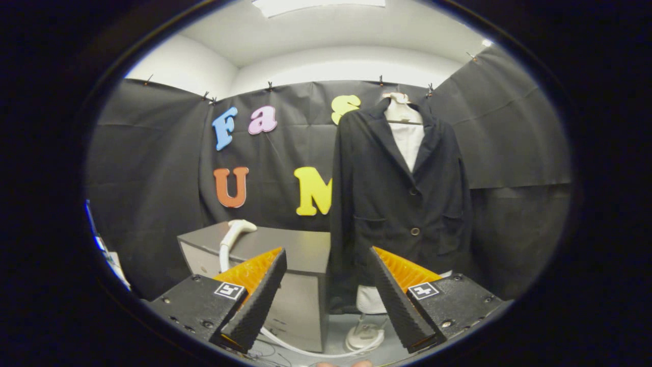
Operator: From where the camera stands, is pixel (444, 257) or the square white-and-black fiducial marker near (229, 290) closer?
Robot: the square white-and-black fiducial marker near (229, 290)
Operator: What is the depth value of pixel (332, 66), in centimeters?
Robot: approximately 92.0 centimeters
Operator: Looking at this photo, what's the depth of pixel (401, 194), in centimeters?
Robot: approximately 40.8 centimeters
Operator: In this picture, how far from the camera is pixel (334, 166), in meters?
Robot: approximately 0.495 meters
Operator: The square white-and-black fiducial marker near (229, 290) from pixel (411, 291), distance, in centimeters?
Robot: approximately 10.2 centimeters
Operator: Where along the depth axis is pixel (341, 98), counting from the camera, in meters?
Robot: approximately 0.889 meters
